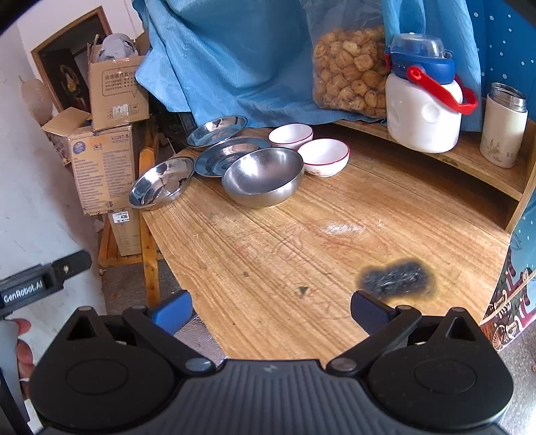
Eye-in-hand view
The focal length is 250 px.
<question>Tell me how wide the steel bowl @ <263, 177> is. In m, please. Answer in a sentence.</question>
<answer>The span of the steel bowl @ <263, 177> from edge to edge is 0.123 metres.</answer>
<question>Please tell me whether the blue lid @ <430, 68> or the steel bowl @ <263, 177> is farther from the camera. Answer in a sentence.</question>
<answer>Looking at the blue lid @ <430, 68> and the steel bowl @ <263, 177>, the one further back is the steel bowl.</answer>
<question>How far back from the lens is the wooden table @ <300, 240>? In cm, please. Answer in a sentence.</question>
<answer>Seen from the camera, the wooden table @ <300, 240> lies at a depth of 32.7 centimetres.</answer>
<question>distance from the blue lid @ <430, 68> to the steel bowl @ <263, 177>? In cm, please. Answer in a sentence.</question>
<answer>The 3D distance between the blue lid @ <430, 68> and the steel bowl @ <263, 177> comes to 30.5 centimetres.</answer>
